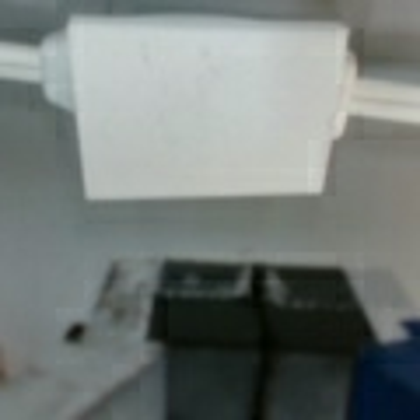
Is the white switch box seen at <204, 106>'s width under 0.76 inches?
No.
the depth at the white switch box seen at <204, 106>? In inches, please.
Roughly 3.5 inches.
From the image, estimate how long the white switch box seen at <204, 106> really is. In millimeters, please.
It's about 53 millimeters long.
